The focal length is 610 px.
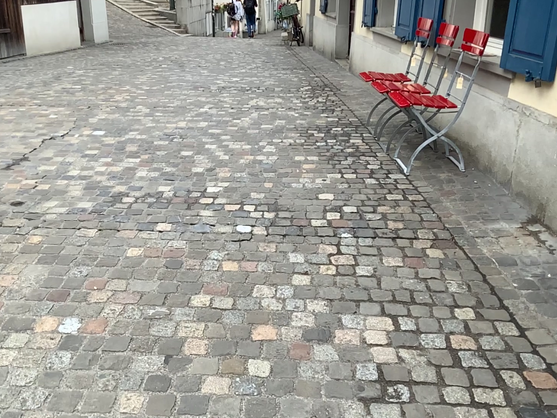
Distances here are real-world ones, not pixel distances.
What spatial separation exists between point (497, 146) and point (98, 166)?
8.68ft

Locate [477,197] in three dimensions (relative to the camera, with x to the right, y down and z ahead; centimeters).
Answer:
(120, -7, 369)

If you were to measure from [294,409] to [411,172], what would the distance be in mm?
2514

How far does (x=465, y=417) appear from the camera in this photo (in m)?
1.96

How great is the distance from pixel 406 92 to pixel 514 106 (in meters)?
0.80

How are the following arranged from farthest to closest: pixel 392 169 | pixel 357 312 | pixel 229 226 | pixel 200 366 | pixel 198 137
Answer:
pixel 198 137 → pixel 392 169 → pixel 229 226 → pixel 357 312 → pixel 200 366

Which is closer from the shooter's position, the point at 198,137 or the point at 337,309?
the point at 337,309

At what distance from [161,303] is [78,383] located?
55cm

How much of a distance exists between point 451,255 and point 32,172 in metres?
2.77

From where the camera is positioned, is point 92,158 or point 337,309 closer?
point 337,309

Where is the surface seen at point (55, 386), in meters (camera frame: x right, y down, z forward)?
(-0.76, 0.60, 2.03)

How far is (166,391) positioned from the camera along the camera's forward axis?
6.65 ft

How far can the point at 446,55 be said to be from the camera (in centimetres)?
437

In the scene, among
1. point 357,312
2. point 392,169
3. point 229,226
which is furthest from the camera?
point 392,169

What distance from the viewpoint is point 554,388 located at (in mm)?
2101

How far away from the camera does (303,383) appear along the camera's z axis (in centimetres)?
209

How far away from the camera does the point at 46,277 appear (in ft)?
8.84

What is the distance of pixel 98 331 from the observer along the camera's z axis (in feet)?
7.63

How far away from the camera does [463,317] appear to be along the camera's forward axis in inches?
98.3

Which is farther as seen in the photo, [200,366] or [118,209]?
[118,209]

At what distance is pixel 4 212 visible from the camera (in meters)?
3.37

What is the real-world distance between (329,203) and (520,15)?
4.92ft

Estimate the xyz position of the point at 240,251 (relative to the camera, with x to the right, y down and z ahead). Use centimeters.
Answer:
(-19, 21, 299)
